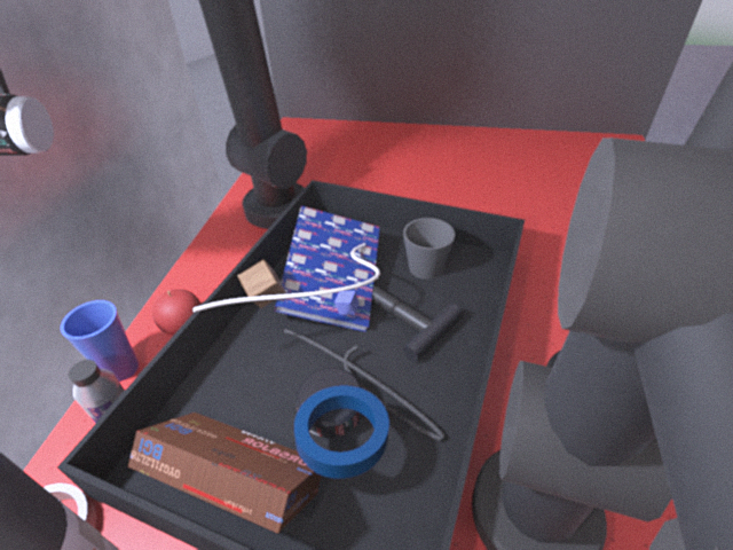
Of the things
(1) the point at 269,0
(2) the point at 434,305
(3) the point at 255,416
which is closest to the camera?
(3) the point at 255,416

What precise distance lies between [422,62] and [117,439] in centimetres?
100.7

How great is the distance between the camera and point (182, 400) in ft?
2.010

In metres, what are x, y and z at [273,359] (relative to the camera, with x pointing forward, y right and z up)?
(0.658, -0.135, -0.122)

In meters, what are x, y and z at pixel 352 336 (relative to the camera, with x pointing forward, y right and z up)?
(0.685, -0.022, -0.092)

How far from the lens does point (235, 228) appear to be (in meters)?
0.898

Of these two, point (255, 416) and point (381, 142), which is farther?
point (381, 142)

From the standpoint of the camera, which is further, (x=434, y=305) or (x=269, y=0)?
(x=269, y=0)

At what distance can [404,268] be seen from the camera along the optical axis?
2.599 ft

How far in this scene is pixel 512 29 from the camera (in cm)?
102.6

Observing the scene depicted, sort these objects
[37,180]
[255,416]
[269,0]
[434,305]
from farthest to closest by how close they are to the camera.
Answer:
[269,0]
[37,180]
[434,305]
[255,416]

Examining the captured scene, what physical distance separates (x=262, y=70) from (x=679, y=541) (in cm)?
74.5

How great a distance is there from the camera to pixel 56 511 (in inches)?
13.77

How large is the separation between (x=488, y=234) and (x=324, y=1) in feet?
2.267

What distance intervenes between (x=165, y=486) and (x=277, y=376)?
185mm

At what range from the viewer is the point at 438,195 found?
96.2 centimetres

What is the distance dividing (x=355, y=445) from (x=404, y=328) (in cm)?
19.9

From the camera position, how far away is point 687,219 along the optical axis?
7.21 inches

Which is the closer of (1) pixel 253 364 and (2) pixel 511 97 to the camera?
(1) pixel 253 364

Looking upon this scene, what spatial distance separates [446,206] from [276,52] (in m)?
0.677

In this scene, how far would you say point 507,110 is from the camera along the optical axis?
1149 millimetres

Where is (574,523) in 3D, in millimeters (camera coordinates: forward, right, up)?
(411, 187, -223)

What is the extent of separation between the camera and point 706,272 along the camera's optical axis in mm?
182
